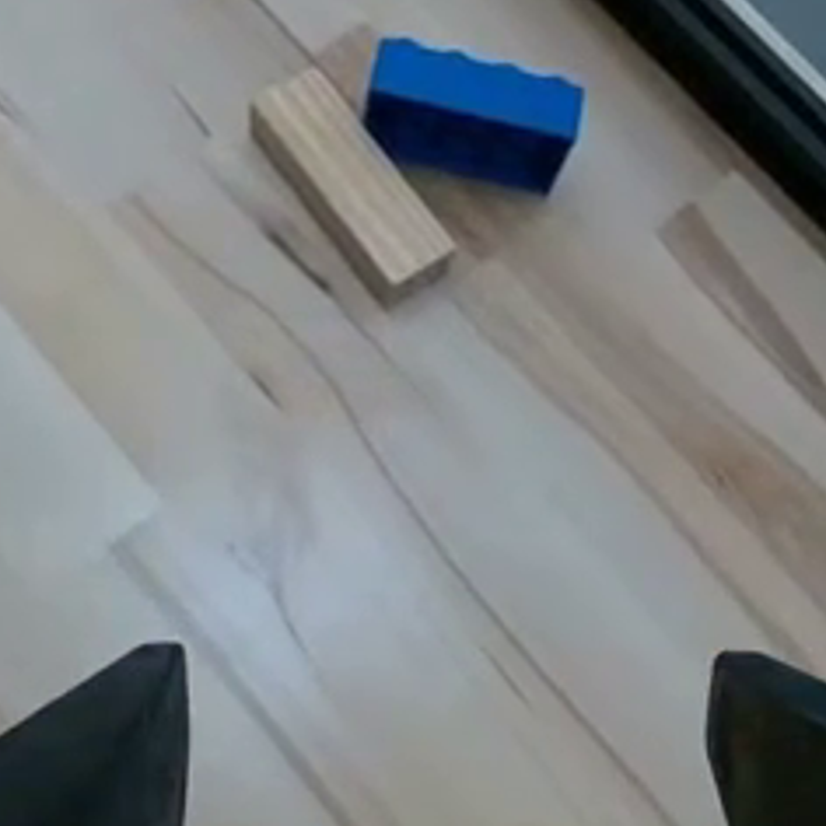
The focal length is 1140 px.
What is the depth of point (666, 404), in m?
0.351
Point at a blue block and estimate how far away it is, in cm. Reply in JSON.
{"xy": [481, 120], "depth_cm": 33.9}
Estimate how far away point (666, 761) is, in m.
0.319
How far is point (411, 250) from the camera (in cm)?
34.0
